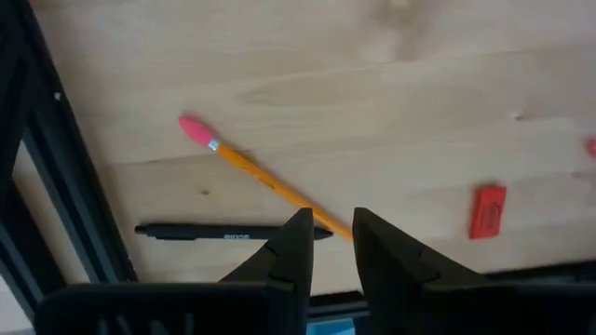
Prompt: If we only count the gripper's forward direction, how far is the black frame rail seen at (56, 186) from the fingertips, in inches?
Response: 2.8 inches from the fingertips.

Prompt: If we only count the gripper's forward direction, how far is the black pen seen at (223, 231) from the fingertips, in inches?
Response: 3.9 inches from the fingertips.

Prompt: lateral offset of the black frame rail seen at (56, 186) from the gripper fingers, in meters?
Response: Around 0.161 meters to the left.

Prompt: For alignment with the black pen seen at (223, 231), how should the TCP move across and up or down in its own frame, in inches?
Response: It's 2.7 inches to the left and 2.5 inches down.

